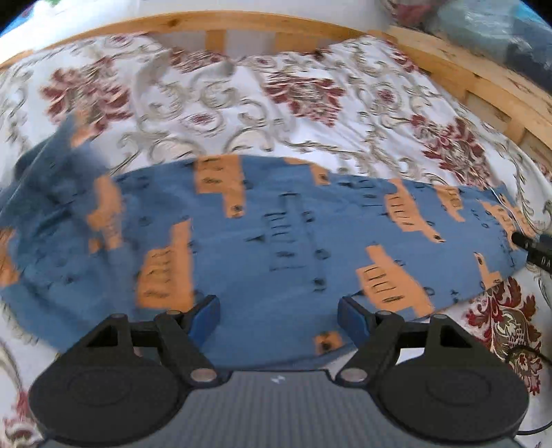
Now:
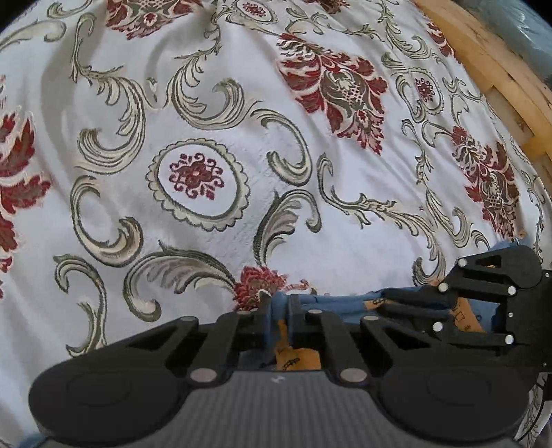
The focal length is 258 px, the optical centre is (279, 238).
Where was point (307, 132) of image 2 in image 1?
[270, 109]
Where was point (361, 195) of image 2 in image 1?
[307, 141]
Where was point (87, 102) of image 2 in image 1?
[156, 93]
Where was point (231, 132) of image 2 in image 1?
[225, 108]
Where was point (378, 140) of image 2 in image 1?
[332, 120]
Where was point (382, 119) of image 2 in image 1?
[337, 110]
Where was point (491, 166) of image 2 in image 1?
[452, 137]
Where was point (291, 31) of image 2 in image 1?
[283, 71]
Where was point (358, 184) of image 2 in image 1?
[306, 136]
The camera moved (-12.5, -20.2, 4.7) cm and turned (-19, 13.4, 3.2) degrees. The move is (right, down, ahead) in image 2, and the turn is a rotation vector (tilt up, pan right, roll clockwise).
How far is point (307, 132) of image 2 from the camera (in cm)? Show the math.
Match in image 1: (270, 109)
Lens distortion: too large to triangulate
Depth ~ 21.3 cm
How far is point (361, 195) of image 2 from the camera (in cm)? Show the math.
Match in image 1: (307, 141)
Lens distortion: too large to triangulate
Depth ~ 23.6 cm
